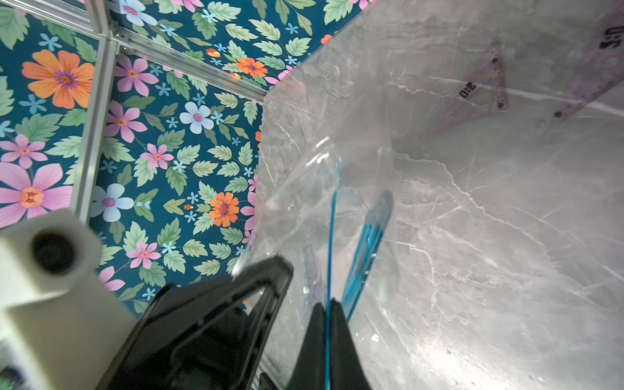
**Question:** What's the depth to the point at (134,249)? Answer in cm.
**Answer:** 57.8 cm

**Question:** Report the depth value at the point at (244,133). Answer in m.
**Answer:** 0.766 m

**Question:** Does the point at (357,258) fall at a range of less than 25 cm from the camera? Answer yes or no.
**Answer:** no

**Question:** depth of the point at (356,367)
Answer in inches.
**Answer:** 2.4 in

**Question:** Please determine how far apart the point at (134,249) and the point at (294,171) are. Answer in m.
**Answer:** 0.475 m

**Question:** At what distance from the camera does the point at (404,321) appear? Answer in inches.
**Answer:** 11.2 in

